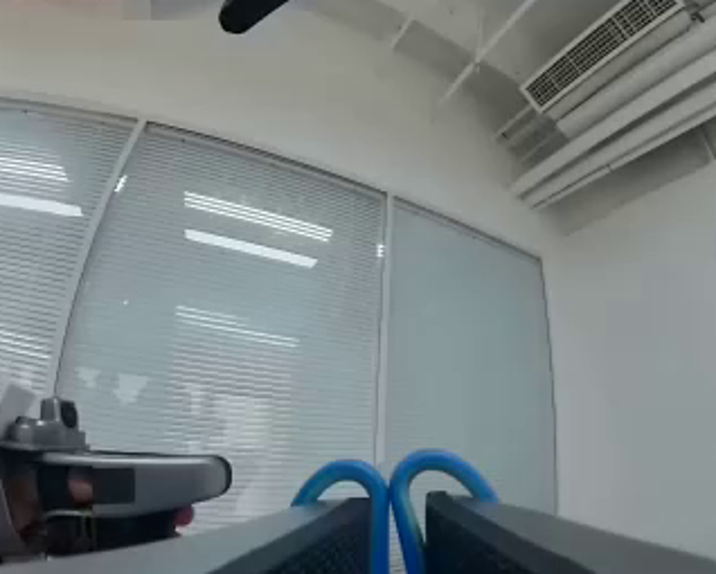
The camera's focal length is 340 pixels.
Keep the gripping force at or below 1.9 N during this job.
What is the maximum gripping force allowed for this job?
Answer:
1.9 N
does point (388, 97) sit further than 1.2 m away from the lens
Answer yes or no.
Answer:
yes
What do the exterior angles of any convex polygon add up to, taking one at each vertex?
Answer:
They add up to 360 degrees.
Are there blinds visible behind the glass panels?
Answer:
Yes, there are.
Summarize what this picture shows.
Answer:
A gripper-mounted camera looks up at a white-walled room with glass panels and ceiling pipes, with two blue loops between the gripper's dark jaws.
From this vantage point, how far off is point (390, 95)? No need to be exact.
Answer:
about 1.9 m
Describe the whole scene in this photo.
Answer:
The view looks upward in a room with pale walls and tall glass panels, most showing horizontal blinds and reflected lights. Pipes and a vent grille run near the ceiling at the upper right. Gray and black gripper parts and two curved blue loops are at the bottom, with a gray and black device at the lower left.
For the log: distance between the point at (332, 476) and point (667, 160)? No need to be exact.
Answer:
about 2.5 m
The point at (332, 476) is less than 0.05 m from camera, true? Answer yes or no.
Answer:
no
